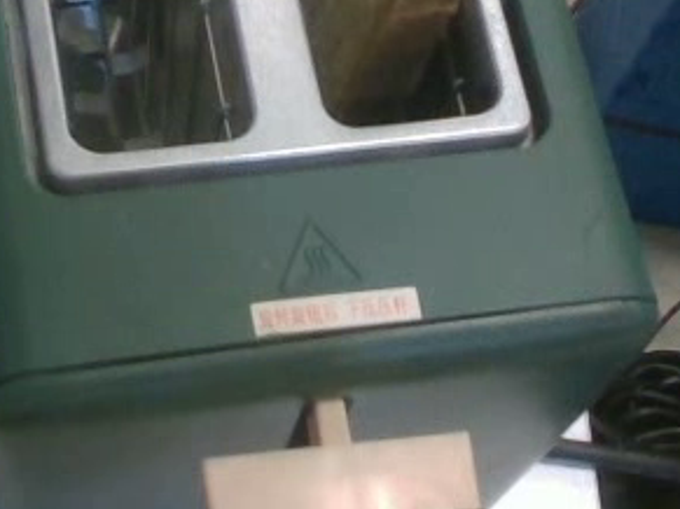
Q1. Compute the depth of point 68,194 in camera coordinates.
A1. 25.1 centimetres

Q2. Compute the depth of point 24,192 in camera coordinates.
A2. 25.0 centimetres

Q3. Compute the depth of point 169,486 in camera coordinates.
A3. 29.3 centimetres

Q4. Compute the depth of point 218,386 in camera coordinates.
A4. 24.7 centimetres

